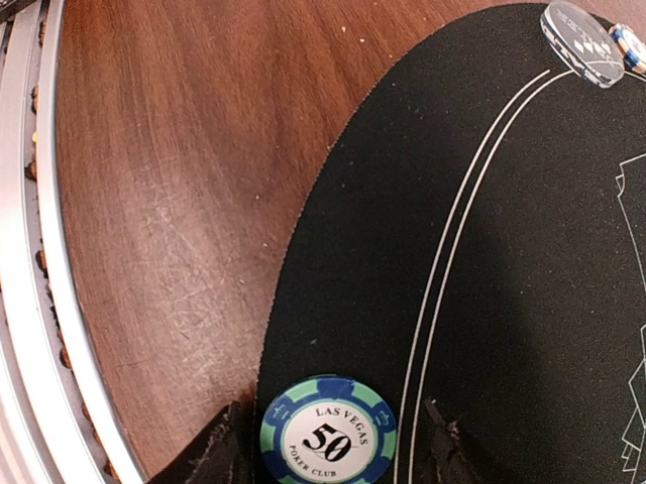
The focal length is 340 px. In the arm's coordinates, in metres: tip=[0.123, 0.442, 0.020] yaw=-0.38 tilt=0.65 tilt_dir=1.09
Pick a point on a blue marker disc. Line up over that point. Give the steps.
Blue marker disc: at (328, 431)
Going straight down, the gripper lands at: (333, 422)
Error right in the picture ~ -0.003 m
Error up in the picture ~ 0.001 m
Picture right, in the arm's axes = (cos(yaw), sin(yaw)) = (cos(-0.38), sin(-0.38)) = (0.929, -0.371)
Picture up, in the arm's axes = (-sin(yaw), cos(yaw)) = (0.371, 0.929)
Move = error right * picture right + error up * picture up = -0.003 * (0.929, -0.371) + 0.001 * (0.371, 0.929) = (-0.002, 0.002) m
Goal = tip + move = (0.123, 0.442) + (-0.002, 0.002) = (0.121, 0.444) m
Length of the move = sqrt((-0.002)**2 + 0.002**2) = 0.003 m
Lined up already (within 0.02 m)? 0.003 < 0.02, so yes
